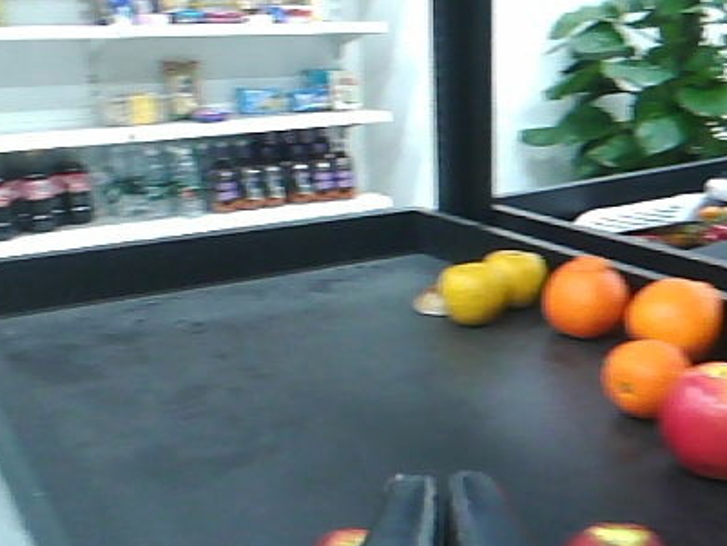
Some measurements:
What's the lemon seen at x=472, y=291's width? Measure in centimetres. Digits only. 8.1
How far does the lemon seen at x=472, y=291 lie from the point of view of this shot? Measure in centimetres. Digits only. 106.5
